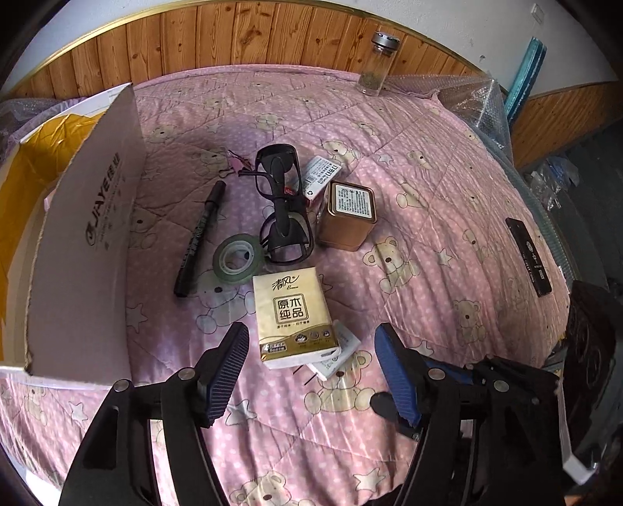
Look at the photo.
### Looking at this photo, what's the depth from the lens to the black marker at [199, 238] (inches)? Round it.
Approx. 8 inches

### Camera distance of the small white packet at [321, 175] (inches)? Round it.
Approx. 11 inches

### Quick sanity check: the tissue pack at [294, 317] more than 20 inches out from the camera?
No

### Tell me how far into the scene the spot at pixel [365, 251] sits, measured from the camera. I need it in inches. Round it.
Approx. 10 inches

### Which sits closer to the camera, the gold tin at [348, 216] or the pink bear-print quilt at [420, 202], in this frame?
The gold tin

